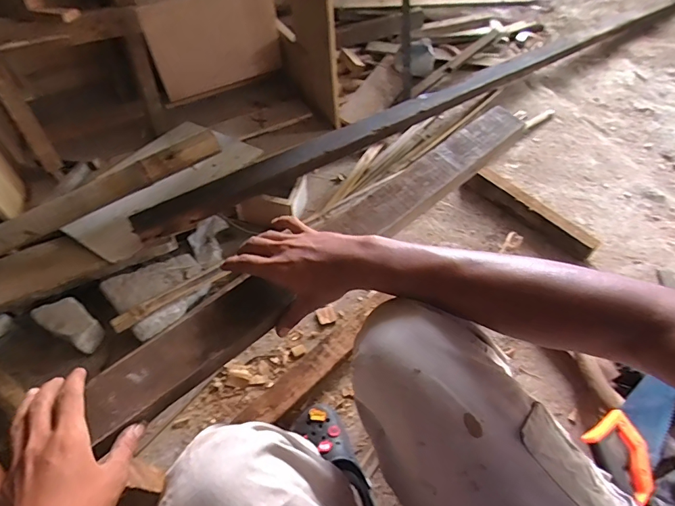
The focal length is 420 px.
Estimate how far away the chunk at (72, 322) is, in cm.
92.2
